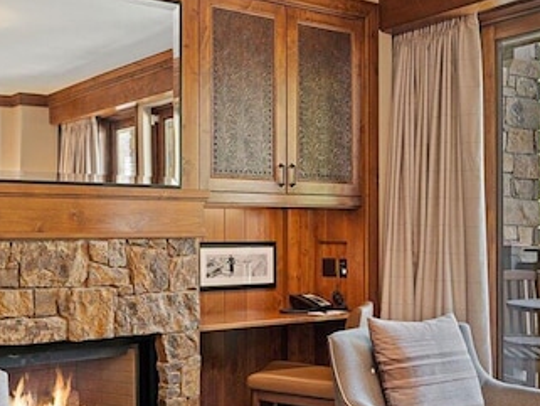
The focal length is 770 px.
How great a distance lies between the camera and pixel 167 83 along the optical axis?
151 inches

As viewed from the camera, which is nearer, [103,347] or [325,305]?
[103,347]

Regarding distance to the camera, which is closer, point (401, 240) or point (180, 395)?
point (180, 395)

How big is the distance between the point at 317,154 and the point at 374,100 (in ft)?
1.84

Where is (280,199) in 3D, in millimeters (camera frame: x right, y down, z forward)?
(51, -17, 4248)

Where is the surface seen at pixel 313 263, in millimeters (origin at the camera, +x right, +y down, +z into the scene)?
(268, 380, 4848)

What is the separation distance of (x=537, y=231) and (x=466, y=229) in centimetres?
34

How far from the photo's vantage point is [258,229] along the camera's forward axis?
462cm

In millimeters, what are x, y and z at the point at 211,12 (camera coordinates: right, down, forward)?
(-307, -973, 3998)

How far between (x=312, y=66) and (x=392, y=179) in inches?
31.0

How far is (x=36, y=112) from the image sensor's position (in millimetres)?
3366

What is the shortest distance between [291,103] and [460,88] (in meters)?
0.88

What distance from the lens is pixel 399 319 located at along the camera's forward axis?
441 centimetres

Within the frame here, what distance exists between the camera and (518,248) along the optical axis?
420cm

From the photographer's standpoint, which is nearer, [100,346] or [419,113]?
[100,346]

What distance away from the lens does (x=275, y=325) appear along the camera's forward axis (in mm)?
4483

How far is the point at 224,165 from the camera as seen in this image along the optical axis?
4.01 m

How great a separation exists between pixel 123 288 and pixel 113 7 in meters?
1.33

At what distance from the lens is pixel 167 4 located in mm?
3824

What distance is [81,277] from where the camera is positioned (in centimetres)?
342

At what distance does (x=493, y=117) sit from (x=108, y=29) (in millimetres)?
2098
